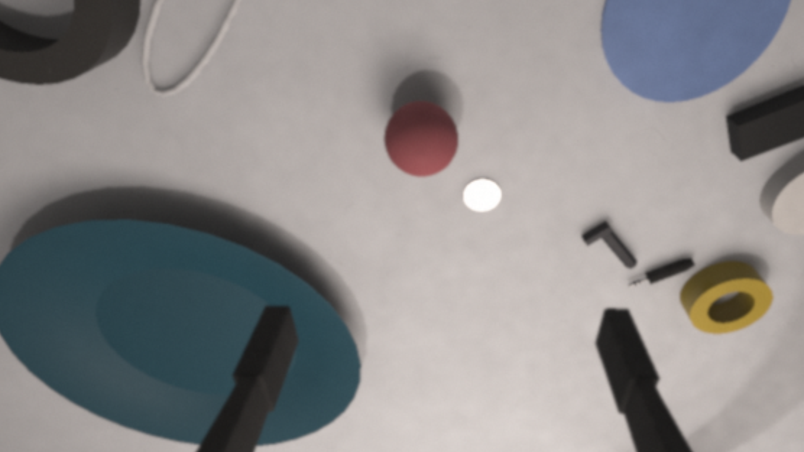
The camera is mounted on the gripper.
Prompt: Please report the distance between the fingertips and the coin at x=482, y=194. Answer in centimeters.
Response: 16.2

Prompt: What distance lies between the ball at x=421, y=139 and the tips of the gripper? Answer in centimeters.
Response: 11.8

Prompt: Depth to the block at x=774, y=123, please. Answer in centimeters.
Response: 24.9

Prompt: How far is the plug at x=665, y=272 laterally from where the fingertips are? Answer in centimeters. Use signs: + is right.
Response: 15.1

Prompt: Exercise: find the lateral displacement from the fingertips to the block at x=774, y=123. Answer in centimeters. Positive means right.
Response: 17.6

Prompt: How much do the fingers need to go left or right to get in line with the hex key at x=610, y=241? Answer in centimeters. Use signs: + is right.
Response: 10.7

